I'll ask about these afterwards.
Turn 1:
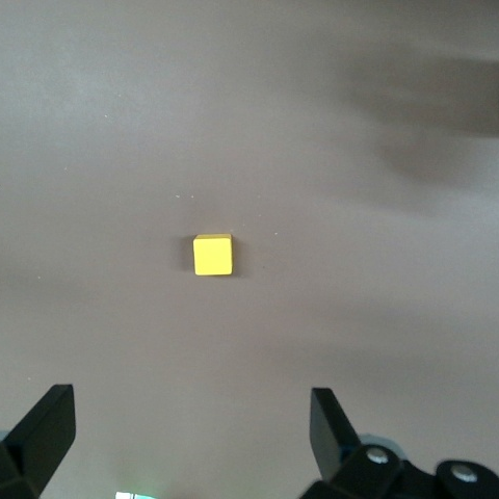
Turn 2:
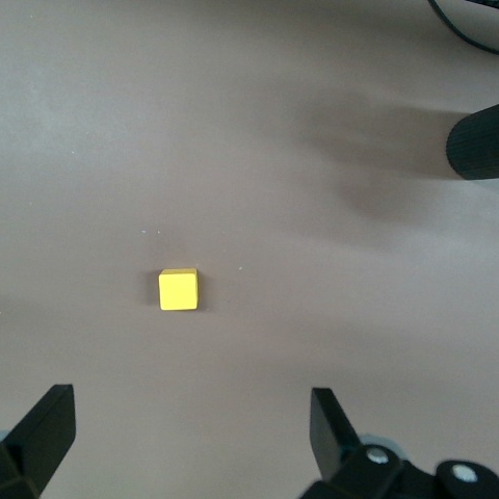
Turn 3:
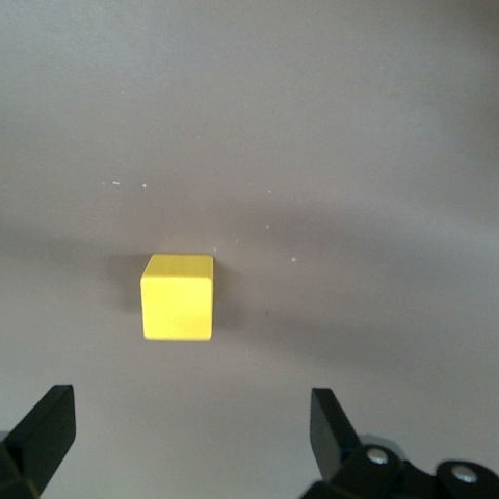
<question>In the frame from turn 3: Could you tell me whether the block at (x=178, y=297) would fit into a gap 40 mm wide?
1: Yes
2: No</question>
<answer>2</answer>
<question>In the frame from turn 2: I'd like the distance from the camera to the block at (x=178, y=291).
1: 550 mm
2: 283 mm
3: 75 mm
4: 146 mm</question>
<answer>1</answer>
